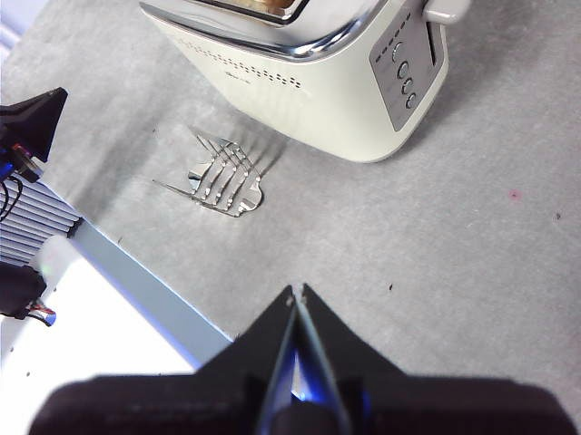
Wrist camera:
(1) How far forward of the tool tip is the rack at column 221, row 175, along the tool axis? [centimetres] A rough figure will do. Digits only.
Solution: 36
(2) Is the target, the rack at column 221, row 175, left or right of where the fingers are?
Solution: left
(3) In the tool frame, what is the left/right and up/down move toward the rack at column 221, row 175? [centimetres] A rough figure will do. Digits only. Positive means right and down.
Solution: -9, 6
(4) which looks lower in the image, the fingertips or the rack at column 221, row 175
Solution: the fingertips
